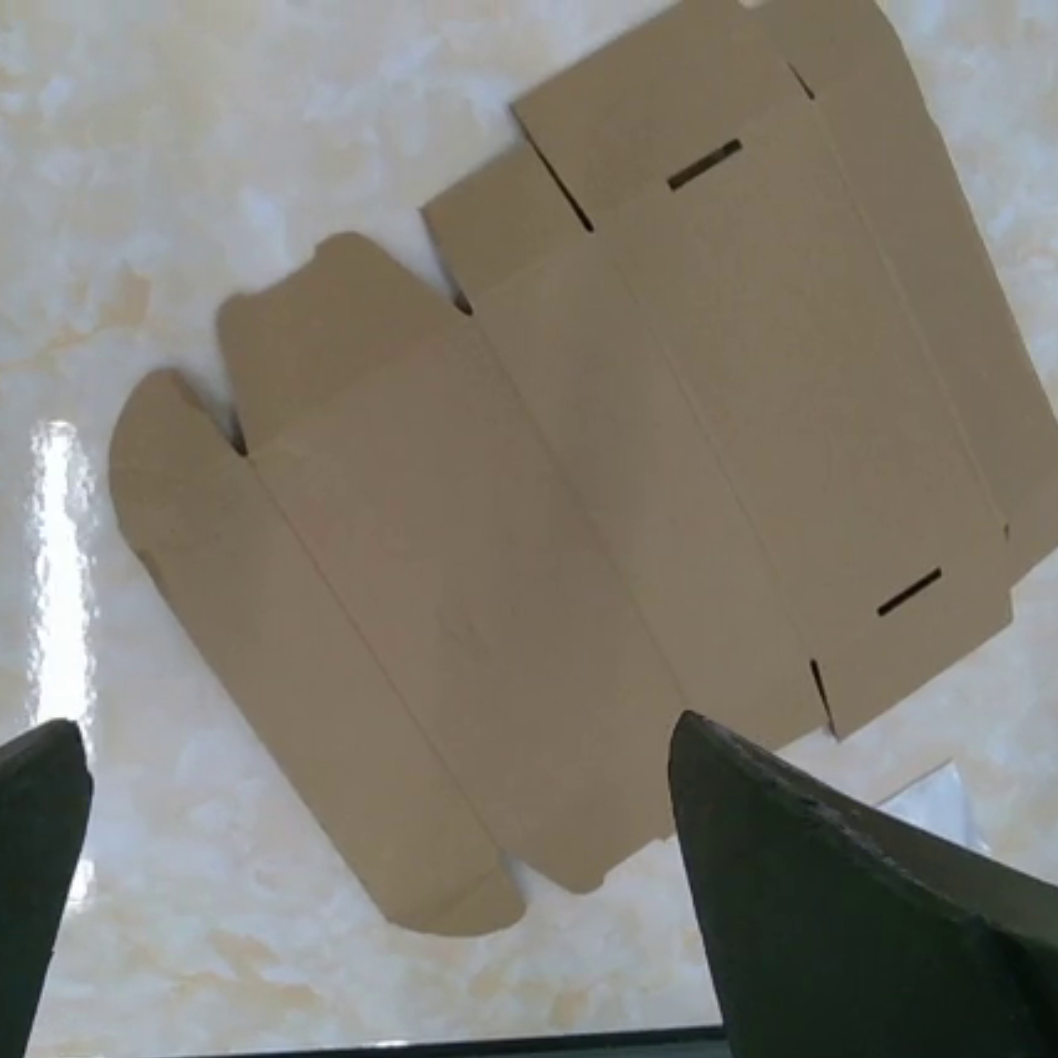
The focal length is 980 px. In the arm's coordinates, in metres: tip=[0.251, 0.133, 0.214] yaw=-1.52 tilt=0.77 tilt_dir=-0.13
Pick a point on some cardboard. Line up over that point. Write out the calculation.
Cardboard: pixel (728, 460)
Going straight down, the gripper lands at: (285, 593)
Gap right in the picture: about 0.169 m
Gap up in the picture: about 0.049 m
Picture right, in the arm's axes = (cos(yaw), sin(yaw)) = (cos(-1.52), sin(-1.52)) = (0.051, -0.999)
Picture up, in the arm's axes = (-sin(yaw), cos(yaw)) = (0.999, 0.051)
Move = gap right * picture right + gap up * picture up = 0.169 * (0.051, -0.999) + 0.049 * (0.999, 0.051) = (0.058, -0.166) m
Goal = tip + move = (0.251, 0.133) + (0.058, -0.166) = (0.309, -0.033) m
Length of the move = sqrt(0.058^2 + (-0.166)^2) = 0.176 m
Already lined up (within 0.02 m)? 0.176 >= 0.02, so no
